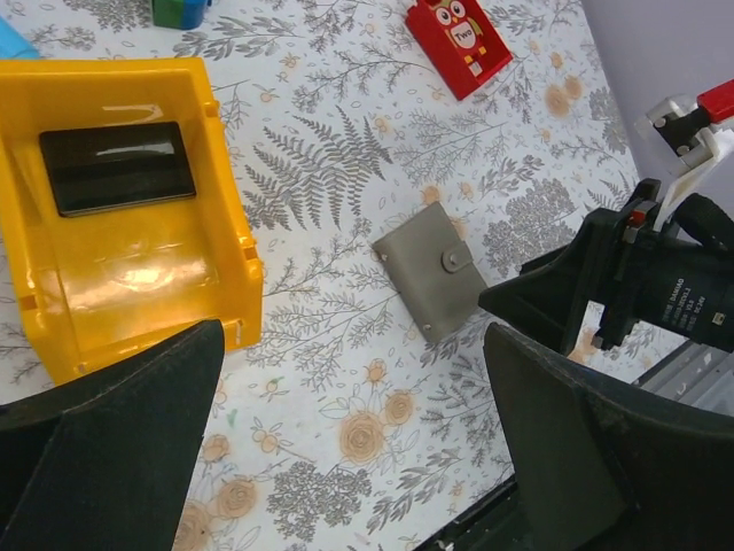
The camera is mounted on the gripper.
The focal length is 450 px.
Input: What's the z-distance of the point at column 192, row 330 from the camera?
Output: 13.0 centimetres
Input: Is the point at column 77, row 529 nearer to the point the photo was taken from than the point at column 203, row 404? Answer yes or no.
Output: Yes
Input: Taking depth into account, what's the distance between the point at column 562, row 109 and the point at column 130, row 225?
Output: 49.0 centimetres
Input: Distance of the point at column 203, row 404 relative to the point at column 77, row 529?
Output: 5.8 centimetres
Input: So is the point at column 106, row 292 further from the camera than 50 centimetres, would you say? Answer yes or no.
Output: No
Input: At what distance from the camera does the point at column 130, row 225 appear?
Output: 30.9 centimetres
